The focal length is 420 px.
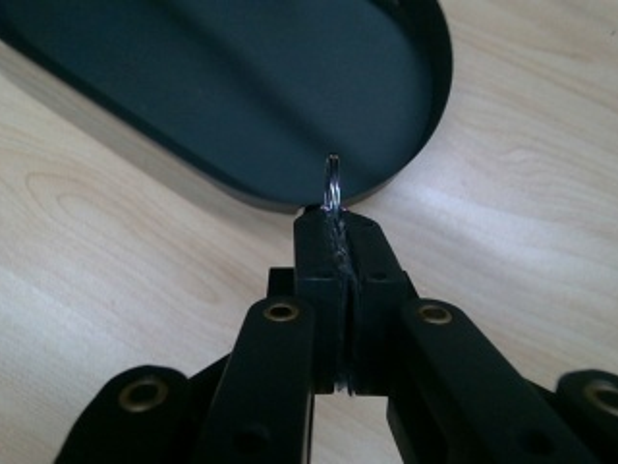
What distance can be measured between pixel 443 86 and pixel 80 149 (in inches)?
7.90

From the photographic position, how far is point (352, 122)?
9.18 inches

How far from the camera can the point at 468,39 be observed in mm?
248

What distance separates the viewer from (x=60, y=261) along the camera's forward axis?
0.218 m

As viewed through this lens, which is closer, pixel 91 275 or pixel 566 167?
pixel 91 275

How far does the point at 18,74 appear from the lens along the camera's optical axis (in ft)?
0.761

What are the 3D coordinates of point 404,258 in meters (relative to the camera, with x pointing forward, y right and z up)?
(0.226, 0.051, -0.014)

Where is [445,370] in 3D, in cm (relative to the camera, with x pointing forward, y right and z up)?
(6.0, 1.9, -2.0)

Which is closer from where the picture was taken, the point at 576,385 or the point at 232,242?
the point at 576,385

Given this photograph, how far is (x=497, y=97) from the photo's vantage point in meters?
0.243

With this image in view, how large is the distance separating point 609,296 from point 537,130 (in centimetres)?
9.9

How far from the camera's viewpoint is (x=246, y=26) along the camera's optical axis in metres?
0.240

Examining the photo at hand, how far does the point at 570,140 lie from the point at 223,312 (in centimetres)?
21.7

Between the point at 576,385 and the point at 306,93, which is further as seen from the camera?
the point at 306,93

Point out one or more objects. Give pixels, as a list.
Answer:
- thin metal ring (333, 184)

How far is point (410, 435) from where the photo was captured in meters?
0.071

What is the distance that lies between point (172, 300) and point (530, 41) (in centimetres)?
25.2

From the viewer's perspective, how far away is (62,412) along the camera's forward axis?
0.207 metres
